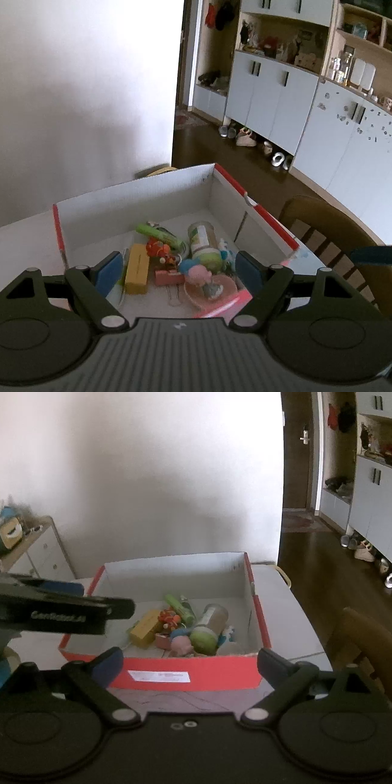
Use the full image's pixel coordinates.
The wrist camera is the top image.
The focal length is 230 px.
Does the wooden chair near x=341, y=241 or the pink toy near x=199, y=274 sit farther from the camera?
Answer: Probably the wooden chair.
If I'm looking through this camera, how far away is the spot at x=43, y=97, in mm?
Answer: Its depth is about 723 millimetres.
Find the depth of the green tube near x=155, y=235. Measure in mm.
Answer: It's 352 millimetres away.
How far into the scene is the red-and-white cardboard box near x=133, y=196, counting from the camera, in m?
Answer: The red-and-white cardboard box near x=133, y=196 sits about 0.343 metres away.
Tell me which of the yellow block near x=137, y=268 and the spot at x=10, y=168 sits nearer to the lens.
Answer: The yellow block near x=137, y=268.
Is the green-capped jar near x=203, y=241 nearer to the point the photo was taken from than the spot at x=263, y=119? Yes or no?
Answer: yes
